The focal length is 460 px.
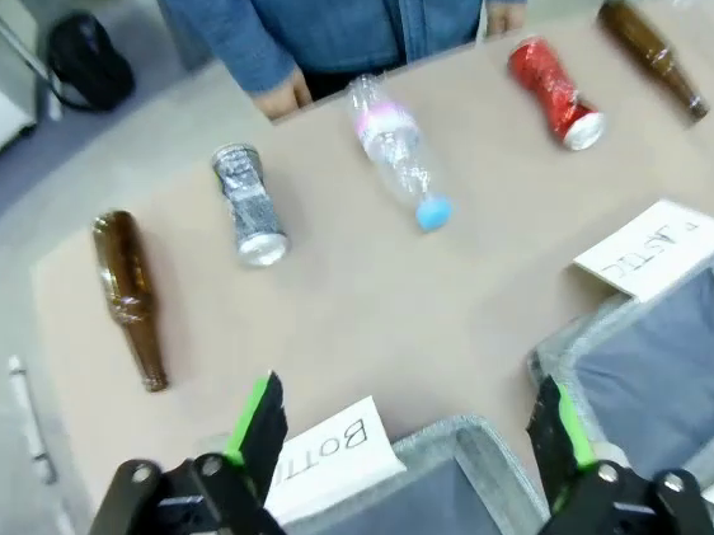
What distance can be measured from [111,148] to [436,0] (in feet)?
4.89

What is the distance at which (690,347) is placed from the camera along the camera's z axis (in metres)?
0.38

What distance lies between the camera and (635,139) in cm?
45.3

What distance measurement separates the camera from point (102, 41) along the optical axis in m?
1.35

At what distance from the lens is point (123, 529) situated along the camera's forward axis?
72 mm

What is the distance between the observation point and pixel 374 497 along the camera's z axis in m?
0.38

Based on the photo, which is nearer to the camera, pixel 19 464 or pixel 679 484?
pixel 679 484

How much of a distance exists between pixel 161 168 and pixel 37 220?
23.74 inches

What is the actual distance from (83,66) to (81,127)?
359 mm

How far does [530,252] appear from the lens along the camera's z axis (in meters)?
0.43

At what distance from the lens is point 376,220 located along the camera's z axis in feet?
1.50

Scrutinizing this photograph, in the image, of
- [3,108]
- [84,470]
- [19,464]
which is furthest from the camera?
[3,108]

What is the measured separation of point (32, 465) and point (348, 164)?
1.60 metres

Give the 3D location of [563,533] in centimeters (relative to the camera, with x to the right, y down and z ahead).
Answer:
(3.8, 4.9, 7.0)

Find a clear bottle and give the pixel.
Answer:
(399, 150)

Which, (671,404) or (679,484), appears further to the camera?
(671,404)

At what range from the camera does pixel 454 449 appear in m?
0.38

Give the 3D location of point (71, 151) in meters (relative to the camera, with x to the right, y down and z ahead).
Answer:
(-1.161, -0.474, 1.590)
